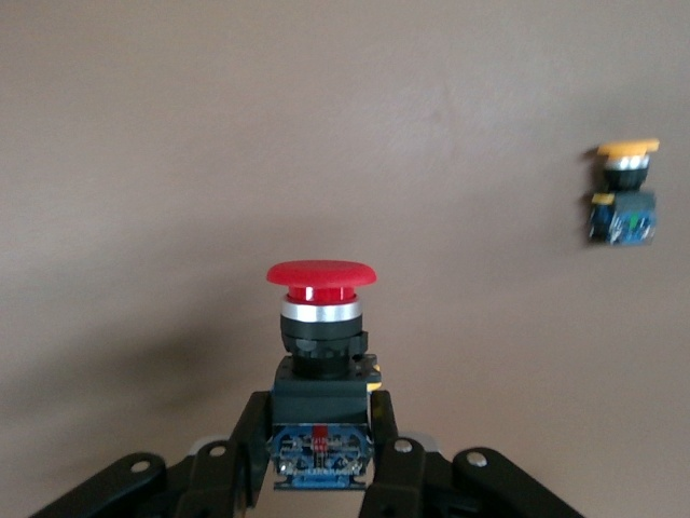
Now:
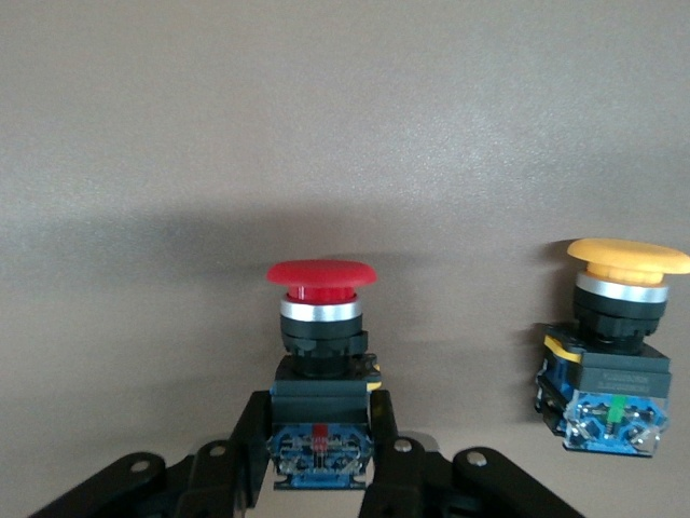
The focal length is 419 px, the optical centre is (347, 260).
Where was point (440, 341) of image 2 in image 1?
[539, 211]
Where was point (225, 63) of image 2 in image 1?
[419, 84]
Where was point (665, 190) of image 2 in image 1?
[638, 115]
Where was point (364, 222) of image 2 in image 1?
[496, 155]
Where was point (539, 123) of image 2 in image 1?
[574, 91]
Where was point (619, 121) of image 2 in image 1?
[612, 84]
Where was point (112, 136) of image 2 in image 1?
[364, 131]
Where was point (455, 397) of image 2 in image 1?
[550, 239]
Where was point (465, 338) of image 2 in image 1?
[551, 207]
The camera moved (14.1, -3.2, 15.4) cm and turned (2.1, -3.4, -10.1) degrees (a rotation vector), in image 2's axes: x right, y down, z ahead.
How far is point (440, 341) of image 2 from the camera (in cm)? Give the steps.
Match in image 1: (539, 211)
Lens distortion: small
Without the rotation = (539, 211) rotated by (-2.1, 3.4, 10.1) degrees = (574, 263)
Parallax in x = 574 - 440 = 134 px
Pixels from centre = 574 - 347 = 227 px
Depth = (focal length × move right - pixels from centre × move ahead) / parallax = (419 × 14.1 - 227 × 15.4) / 134 = (5907.9 - 3495.8) / 134 = 2412.1 / 134 = 18.0 cm
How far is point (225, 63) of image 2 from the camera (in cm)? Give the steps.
Match in image 1: (419, 84)
Lens distortion: small
Without the rotation = (419, 84) rotated by (-2.1, 3.4, 10.1) degrees = (472, 117)
Parallax in x = 472 - 225 = 247 px
Pixels from centre = 472 - 347 = 125 px
Depth = (focal length × move right - pixels from centre × move ahead) / parallax = (419 × 14.1 - 125 × 15.4) / 247 = (5907.9 - 1925) / 247 = 3982.9 / 247 = 16.1 cm
